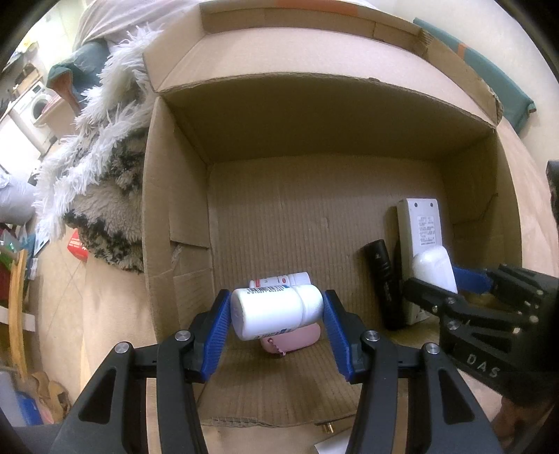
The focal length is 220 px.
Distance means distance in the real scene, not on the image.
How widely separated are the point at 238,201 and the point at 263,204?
0.02 meters

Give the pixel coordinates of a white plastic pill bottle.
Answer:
(276, 311)

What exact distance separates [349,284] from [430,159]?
0.18 m

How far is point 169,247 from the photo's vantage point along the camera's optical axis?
0.10 meters

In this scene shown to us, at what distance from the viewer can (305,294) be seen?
10.7cm

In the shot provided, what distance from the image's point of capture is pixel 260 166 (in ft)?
0.63

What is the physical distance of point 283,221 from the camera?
189 mm

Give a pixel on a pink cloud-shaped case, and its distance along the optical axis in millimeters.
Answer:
[297,341], 160 millimeters

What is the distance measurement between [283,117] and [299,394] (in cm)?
17.8

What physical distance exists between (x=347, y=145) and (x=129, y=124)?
195 millimetres

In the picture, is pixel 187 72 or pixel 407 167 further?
pixel 407 167

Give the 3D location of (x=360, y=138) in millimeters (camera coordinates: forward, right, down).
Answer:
(163, 72, -86)

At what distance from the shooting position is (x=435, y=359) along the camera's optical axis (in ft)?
0.17

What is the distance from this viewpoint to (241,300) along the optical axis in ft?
0.31

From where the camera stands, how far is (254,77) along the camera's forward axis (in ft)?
0.30

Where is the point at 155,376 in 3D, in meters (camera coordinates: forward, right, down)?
(0.059, -0.046, 0.052)

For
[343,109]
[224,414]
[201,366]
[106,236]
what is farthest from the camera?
[106,236]

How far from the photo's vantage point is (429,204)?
17.2 cm

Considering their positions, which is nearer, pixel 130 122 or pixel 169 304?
pixel 169 304
